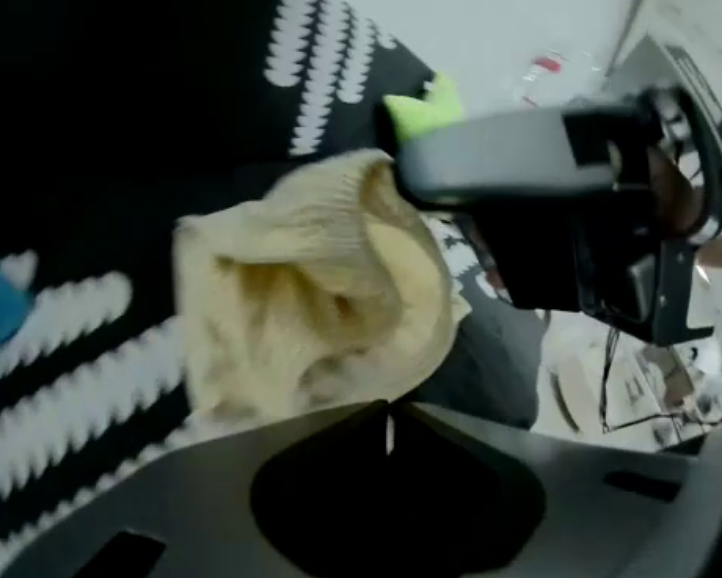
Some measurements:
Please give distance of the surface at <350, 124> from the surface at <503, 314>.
Around 17.4 inches
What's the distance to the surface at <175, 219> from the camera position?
Around 7.8 inches
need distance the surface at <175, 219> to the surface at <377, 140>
Around 16.7 inches
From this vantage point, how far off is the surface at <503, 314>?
Around 14.1 inches
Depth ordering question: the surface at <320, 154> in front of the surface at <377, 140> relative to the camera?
Yep
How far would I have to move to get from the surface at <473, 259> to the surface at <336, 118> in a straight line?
Around 14.0 inches
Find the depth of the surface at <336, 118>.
Around 14.4 inches
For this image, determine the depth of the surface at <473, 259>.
Around 16.0 inches
